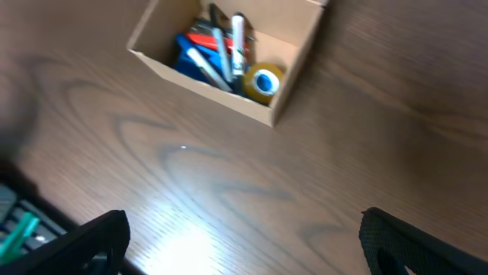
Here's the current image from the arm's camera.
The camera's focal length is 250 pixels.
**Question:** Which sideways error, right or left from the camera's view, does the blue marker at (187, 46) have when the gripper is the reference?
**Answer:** Left.

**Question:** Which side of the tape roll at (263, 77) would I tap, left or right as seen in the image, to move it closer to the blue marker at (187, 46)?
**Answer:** Right.

